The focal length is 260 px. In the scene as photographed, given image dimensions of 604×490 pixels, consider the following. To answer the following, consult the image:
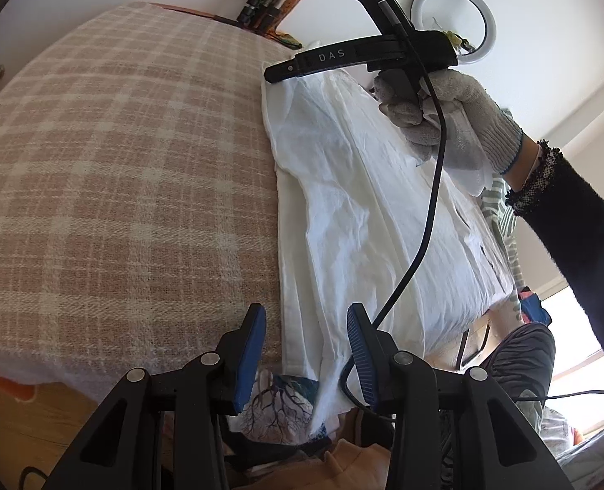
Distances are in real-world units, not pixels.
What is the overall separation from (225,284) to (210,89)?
0.195 metres

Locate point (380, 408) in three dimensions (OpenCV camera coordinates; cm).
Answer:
(2.4, 5.0, 6.4)

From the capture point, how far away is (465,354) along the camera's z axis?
977mm

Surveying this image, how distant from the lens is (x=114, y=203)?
11.2 cm

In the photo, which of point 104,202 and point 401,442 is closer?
point 401,442

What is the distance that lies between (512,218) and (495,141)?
1310 millimetres

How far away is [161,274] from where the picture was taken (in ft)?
0.371

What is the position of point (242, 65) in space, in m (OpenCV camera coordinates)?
(-0.080, -0.239, 0.274)

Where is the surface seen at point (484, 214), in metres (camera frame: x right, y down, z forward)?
(0.720, -0.118, 0.822)

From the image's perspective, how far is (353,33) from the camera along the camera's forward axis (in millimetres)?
484

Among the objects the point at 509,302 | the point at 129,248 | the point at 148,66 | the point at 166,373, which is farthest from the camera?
the point at 509,302

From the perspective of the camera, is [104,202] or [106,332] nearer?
[106,332]

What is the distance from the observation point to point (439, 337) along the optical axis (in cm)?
25.3

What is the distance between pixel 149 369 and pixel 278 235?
0.343 feet

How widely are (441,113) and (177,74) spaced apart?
0.249m

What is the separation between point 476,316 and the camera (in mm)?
330

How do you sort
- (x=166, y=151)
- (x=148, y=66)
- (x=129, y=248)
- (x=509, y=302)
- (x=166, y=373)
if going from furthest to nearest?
(x=509, y=302) > (x=148, y=66) > (x=166, y=151) > (x=129, y=248) > (x=166, y=373)

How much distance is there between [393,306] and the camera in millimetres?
187

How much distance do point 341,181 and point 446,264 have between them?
0.181 meters

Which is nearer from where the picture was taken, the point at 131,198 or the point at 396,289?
the point at 131,198

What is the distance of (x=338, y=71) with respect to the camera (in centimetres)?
49.2

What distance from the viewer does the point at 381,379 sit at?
0.241ft

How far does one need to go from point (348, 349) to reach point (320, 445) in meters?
0.421
